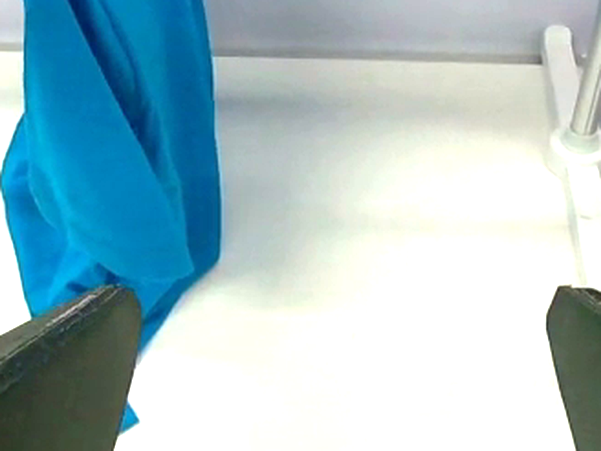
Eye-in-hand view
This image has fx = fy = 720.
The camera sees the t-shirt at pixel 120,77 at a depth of 43.1 centimetres.
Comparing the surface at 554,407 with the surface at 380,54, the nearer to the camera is the surface at 554,407.
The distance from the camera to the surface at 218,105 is 75.1 centimetres.
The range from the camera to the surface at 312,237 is 63.8 centimetres.
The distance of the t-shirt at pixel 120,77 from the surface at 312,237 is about 25.8 centimetres.
